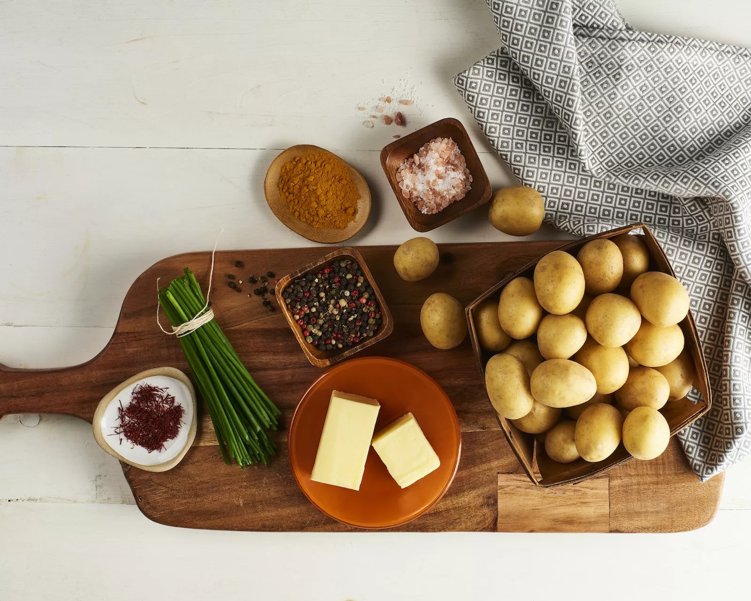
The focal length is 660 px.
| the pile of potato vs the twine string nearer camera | the pile of potato |
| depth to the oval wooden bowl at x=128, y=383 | 600 mm |
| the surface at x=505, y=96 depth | 606 mm |
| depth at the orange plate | 588 mm |
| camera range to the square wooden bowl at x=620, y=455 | 503 mm |
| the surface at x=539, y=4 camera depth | 578 mm |
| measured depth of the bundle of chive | 597 mm |
